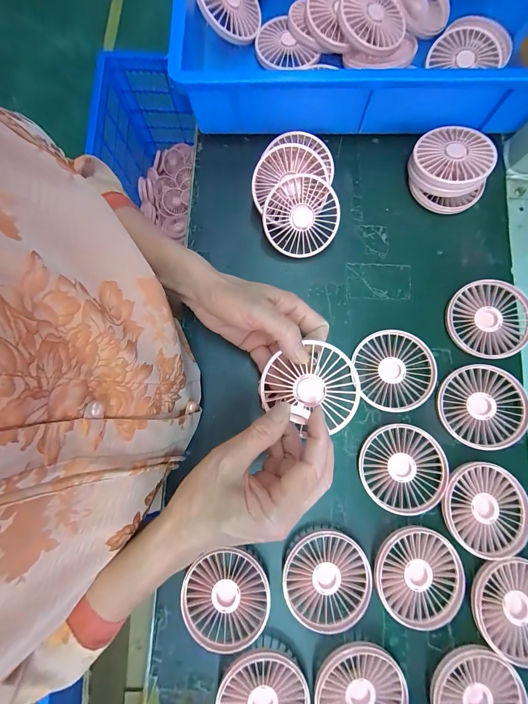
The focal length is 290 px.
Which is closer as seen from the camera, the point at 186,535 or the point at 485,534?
the point at 186,535

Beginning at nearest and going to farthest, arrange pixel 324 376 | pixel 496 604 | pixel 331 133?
pixel 324 376 < pixel 496 604 < pixel 331 133

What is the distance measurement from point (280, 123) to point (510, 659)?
613 millimetres

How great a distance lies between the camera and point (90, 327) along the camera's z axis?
18.3cm

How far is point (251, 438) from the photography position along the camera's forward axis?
0.717ft

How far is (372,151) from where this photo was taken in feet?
1.196

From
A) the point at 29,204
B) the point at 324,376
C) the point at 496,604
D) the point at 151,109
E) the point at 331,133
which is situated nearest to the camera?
the point at 29,204

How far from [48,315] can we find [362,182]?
0.374 metres

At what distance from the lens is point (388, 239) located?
34.6cm

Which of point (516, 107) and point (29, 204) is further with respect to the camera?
point (516, 107)

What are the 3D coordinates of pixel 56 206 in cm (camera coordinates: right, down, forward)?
(-13.0, -9.2, 17.7)

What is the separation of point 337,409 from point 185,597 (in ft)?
0.810

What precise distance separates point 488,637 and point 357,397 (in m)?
0.266

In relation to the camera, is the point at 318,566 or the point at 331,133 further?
the point at 331,133

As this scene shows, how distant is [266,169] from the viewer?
0.321 m

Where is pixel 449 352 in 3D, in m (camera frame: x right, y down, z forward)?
(0.215, -0.001, 0.331)

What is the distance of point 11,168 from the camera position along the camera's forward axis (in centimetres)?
15.7

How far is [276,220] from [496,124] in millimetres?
298

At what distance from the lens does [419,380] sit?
12.54 inches

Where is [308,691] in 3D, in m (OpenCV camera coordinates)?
(0.044, 0.328, 0.293)

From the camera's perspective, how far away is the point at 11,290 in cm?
14.9

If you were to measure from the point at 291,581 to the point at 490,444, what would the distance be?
0.834 ft

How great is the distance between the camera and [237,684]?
0.953ft
